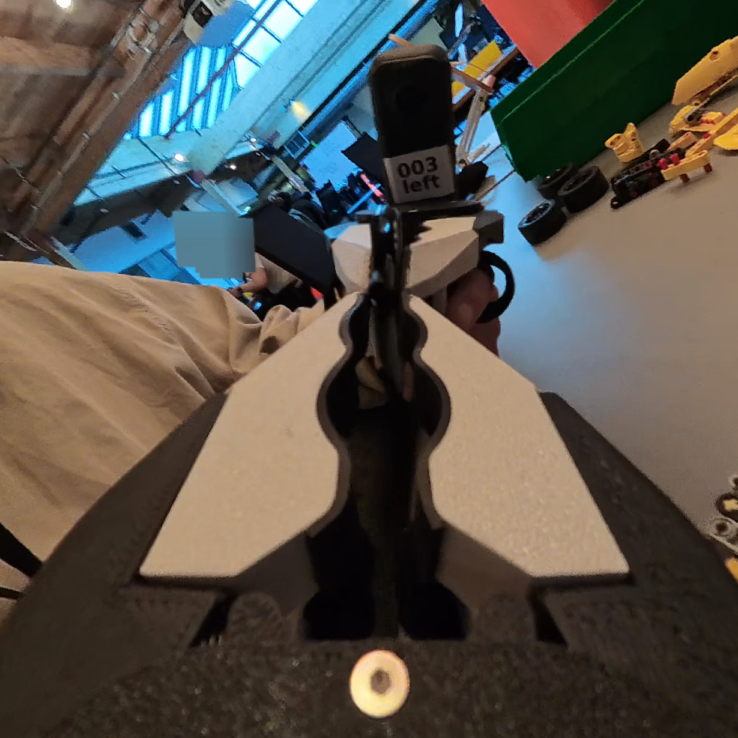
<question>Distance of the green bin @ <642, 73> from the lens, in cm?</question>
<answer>Roughly 48.1cm</answer>
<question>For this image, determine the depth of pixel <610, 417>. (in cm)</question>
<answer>Roughly 23.8cm</answer>
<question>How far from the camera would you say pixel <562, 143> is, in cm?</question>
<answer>Roughly 52.9cm</answer>
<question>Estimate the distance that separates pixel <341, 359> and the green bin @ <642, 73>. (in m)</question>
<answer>Roughly 0.569m</answer>
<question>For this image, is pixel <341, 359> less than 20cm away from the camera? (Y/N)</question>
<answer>Y</answer>
